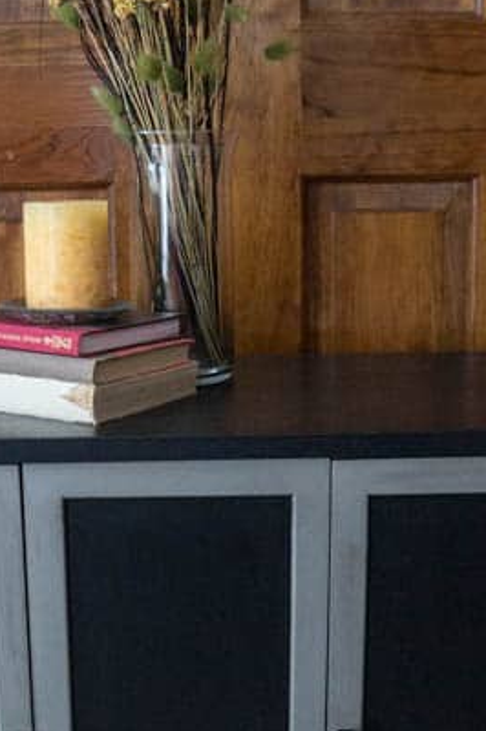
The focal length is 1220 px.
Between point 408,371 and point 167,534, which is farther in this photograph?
point 408,371

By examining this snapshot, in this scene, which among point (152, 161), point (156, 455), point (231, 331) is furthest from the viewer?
point (231, 331)

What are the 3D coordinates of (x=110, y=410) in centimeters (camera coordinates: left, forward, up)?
(13, 121, -4)

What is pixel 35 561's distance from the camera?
1.16m

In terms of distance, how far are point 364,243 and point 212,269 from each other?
318 mm

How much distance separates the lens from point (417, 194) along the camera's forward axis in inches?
64.6

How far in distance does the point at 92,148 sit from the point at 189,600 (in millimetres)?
667

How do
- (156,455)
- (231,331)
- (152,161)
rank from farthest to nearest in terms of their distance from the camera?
(231,331)
(152,161)
(156,455)

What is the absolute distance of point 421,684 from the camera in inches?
48.0

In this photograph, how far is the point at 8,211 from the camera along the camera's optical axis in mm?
1607

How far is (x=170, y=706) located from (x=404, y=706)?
235 mm

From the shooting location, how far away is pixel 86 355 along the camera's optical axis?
3.99ft

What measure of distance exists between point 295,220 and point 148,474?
0.57m

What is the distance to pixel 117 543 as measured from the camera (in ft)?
3.84

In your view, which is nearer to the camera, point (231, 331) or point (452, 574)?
point (452, 574)

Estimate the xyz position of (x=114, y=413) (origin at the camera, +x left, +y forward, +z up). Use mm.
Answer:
(129, 1214, -49)

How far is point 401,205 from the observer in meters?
1.64

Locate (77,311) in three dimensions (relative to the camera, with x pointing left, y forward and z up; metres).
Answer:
(0.17, 1.28, 0.06)

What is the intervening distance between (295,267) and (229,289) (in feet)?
0.30

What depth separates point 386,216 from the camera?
164 centimetres

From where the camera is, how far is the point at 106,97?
4.51 feet

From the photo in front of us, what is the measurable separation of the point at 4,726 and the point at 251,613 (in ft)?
0.89

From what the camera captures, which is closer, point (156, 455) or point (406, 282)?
point (156, 455)
